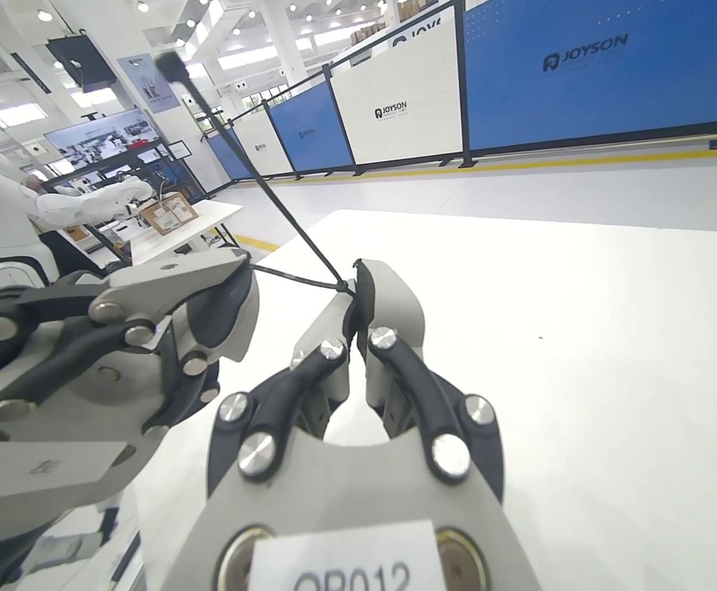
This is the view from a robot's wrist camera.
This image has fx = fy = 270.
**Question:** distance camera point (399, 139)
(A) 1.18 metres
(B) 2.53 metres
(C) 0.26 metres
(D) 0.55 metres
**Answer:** (B) 2.53 metres

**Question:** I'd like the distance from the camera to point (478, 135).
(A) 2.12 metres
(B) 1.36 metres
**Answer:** (A) 2.12 metres

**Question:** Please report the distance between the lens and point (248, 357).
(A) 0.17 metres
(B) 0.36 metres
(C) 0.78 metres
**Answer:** (B) 0.36 metres

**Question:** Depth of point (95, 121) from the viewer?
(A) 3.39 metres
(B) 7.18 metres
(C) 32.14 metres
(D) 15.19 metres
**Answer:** (A) 3.39 metres

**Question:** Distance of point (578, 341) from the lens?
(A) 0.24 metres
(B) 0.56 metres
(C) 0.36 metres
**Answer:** (A) 0.24 metres

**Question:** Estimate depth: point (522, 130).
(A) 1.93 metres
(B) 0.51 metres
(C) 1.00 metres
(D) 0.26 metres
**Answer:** (A) 1.93 metres

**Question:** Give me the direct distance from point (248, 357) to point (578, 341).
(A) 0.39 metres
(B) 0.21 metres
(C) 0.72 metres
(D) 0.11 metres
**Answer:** (A) 0.39 metres

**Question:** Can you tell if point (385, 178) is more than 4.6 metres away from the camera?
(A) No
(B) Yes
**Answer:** (A) No

